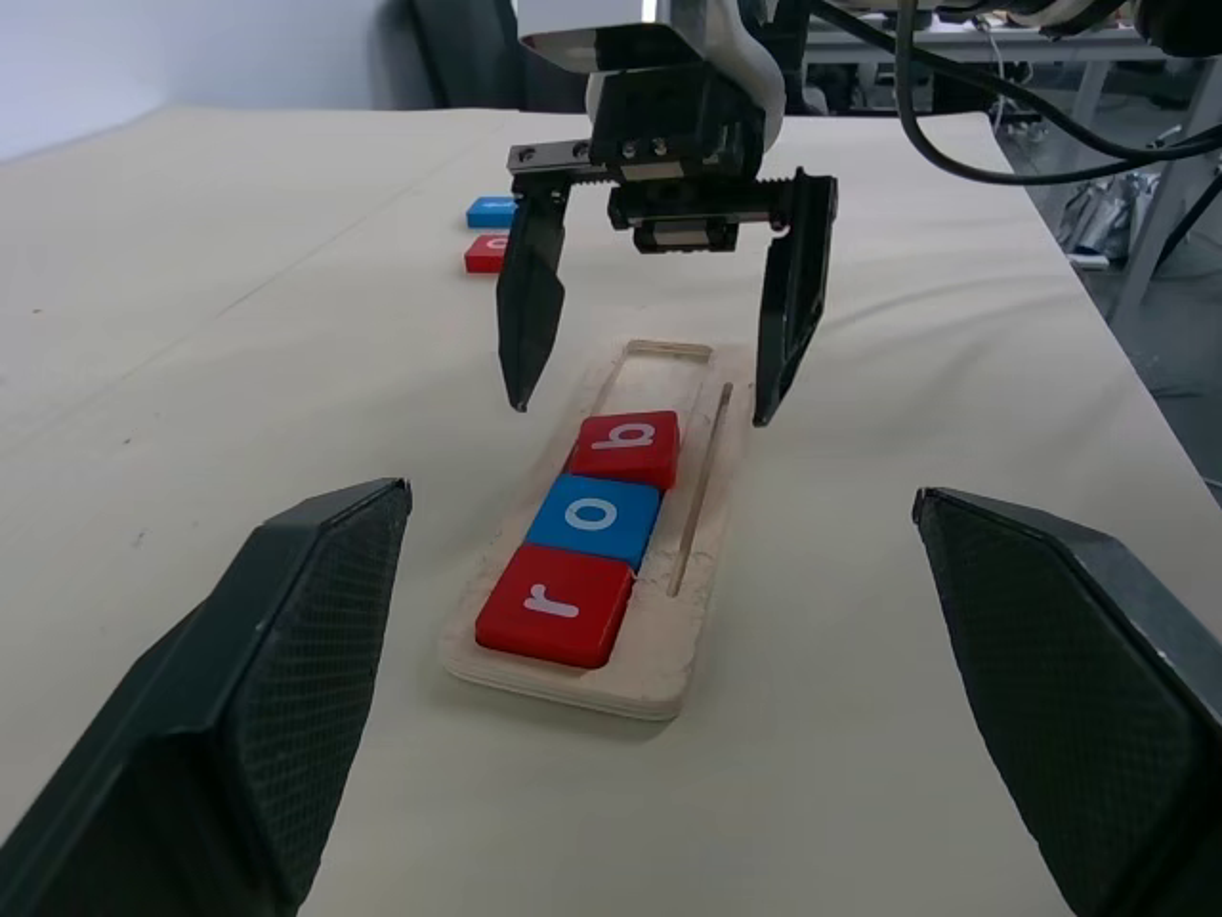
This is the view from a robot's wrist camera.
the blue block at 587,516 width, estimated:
3 centimetres
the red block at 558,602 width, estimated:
3 centimetres
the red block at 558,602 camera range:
17 centimetres
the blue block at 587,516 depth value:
20 centimetres
